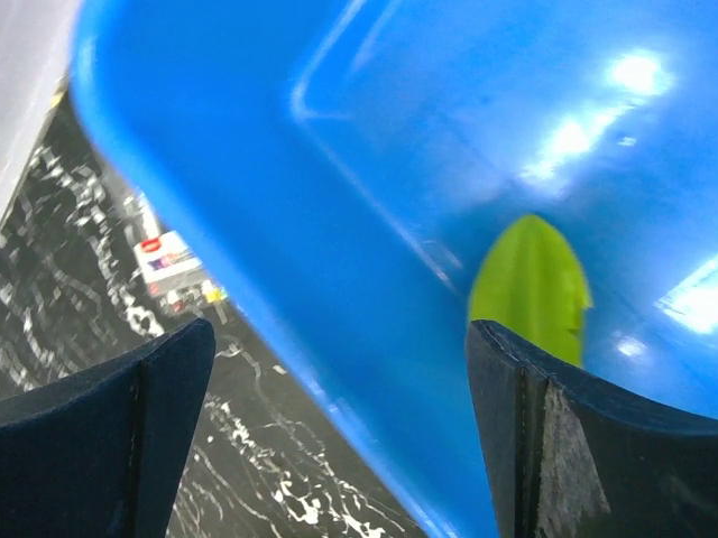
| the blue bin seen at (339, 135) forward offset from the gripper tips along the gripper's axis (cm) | 17.6 |
